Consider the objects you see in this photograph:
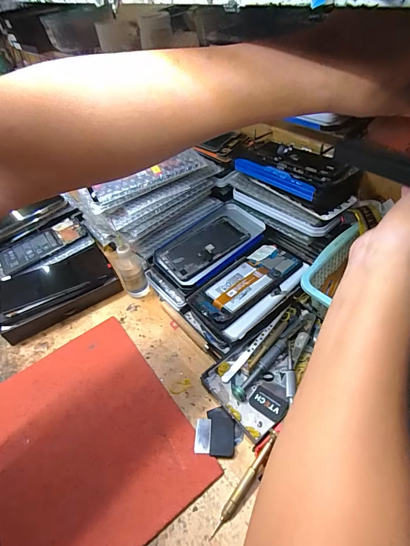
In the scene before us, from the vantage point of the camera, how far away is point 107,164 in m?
0.239

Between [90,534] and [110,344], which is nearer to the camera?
[90,534]

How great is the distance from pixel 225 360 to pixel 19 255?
1.290 feet

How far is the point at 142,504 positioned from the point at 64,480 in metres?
0.088

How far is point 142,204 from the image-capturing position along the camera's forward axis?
0.468m

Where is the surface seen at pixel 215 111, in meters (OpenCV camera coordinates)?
(0.008, -0.117, 0.231)

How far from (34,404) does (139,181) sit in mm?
321

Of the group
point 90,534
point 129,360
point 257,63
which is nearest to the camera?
point 257,63

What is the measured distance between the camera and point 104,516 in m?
0.304

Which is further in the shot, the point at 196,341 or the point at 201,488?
the point at 196,341

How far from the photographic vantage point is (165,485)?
319mm

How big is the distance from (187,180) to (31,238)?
0.982 feet

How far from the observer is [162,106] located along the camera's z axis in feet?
0.725

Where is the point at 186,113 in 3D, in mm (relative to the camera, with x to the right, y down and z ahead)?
(-13, -114, 228)

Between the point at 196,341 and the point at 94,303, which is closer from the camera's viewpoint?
the point at 196,341

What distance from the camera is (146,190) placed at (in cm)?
46.2

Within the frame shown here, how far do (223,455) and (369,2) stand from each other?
0.364 metres

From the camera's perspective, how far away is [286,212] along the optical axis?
48.3 centimetres

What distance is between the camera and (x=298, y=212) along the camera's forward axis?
0.470 m

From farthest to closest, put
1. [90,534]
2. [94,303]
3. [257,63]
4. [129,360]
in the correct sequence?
1. [94,303]
2. [129,360]
3. [90,534]
4. [257,63]

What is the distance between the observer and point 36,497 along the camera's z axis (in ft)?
1.057

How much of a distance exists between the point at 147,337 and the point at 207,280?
11.6 centimetres

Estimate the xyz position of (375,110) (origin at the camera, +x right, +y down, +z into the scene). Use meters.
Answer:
(0.137, -0.131, 0.257)
